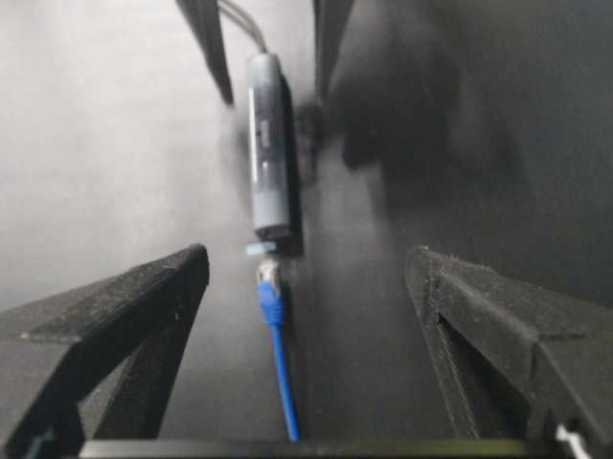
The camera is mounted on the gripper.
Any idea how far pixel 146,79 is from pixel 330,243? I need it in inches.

6.7 in

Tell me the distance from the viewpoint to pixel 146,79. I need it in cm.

39.7 cm

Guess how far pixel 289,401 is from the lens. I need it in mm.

292 mm

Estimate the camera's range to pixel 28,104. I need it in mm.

402 mm

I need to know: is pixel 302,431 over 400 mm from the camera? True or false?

false

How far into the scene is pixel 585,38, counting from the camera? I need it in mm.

359 mm

